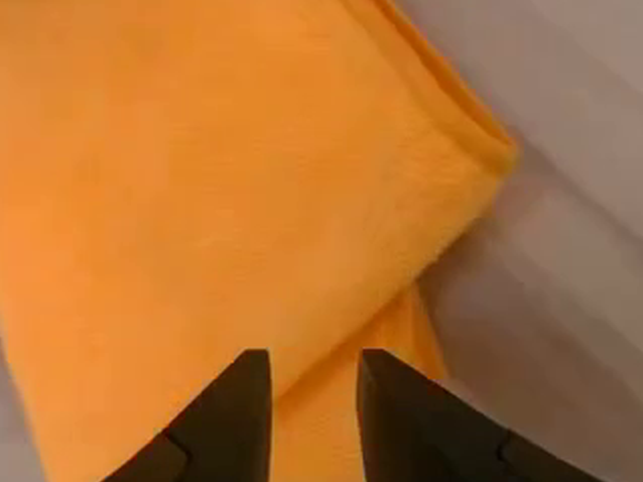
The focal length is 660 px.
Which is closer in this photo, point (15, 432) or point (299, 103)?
point (299, 103)

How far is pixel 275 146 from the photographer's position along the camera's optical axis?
16.8cm

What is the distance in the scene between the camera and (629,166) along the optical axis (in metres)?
0.150

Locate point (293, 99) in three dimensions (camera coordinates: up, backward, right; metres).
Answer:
(0.035, -0.166, -0.008)

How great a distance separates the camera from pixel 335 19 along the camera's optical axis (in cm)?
16.3

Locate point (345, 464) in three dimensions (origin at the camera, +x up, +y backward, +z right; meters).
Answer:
(-0.055, -0.162, 0.006)

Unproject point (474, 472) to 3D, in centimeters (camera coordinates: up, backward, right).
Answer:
(-2.4, -6.8, 1.5)

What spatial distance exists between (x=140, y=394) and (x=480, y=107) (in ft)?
0.386

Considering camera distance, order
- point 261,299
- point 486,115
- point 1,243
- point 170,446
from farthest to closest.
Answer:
point 1,243, point 261,299, point 486,115, point 170,446

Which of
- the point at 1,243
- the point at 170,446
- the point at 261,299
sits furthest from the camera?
the point at 1,243

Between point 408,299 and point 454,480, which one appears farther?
point 408,299

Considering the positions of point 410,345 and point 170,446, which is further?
point 410,345

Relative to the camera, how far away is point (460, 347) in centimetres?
16.2

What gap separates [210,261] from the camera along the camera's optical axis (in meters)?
0.174

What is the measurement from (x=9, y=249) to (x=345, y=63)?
0.125 metres

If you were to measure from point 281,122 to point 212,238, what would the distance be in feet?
0.117

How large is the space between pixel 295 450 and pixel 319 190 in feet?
0.216

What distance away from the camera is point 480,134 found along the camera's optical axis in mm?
143

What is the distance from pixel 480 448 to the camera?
0.073 meters

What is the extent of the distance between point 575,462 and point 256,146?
0.347 ft

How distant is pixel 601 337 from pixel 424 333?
0.038 metres

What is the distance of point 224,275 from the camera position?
0.172m

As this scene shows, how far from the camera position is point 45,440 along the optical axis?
196mm
